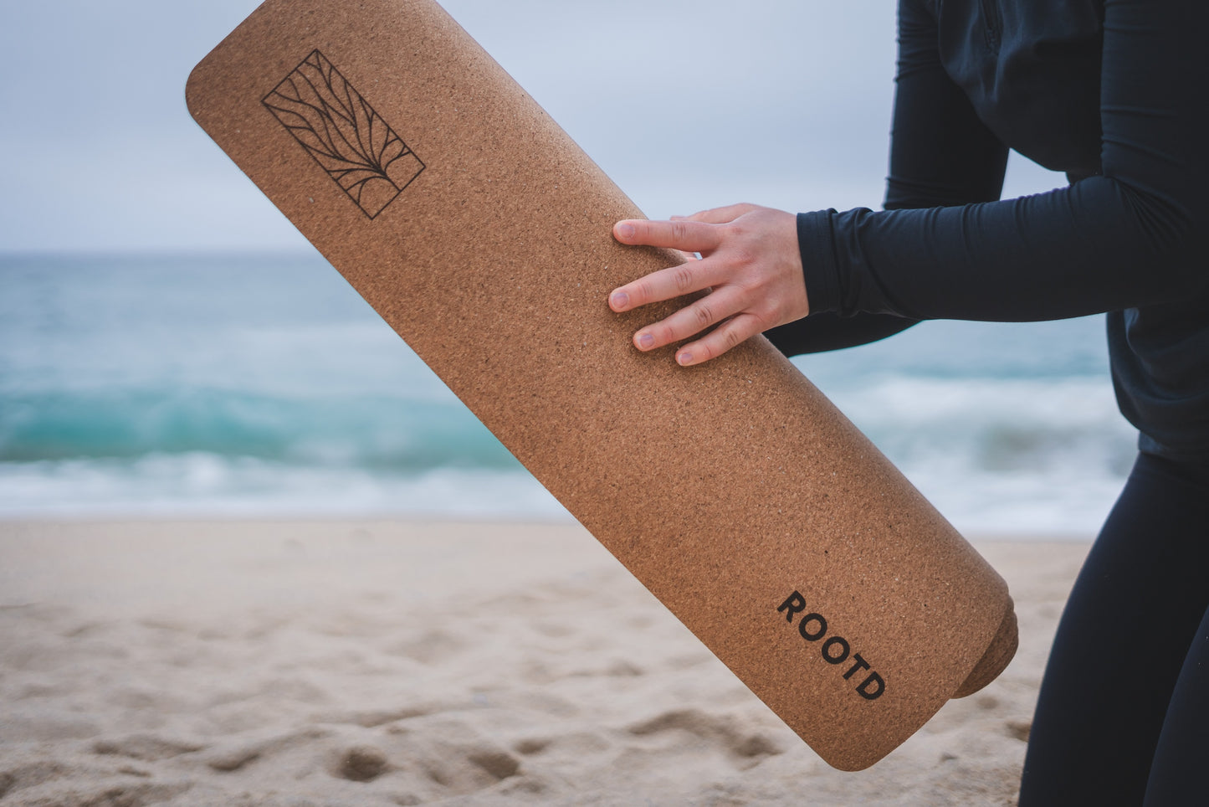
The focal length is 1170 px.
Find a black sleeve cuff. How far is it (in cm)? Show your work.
Location: (818, 260)
Endpoints: (814, 212), (823, 311)
Size in the image = √((823 − 814)² + (311 − 212)²) = 99 px
Actual size ≈ 7.2 cm
Distance = focal length × actual size ÷ size in the image = 1170 × 7.2 ÷ 99 = 85.1 cm
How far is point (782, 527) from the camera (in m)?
0.891
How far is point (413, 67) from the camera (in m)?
0.883
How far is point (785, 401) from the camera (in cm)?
91.7
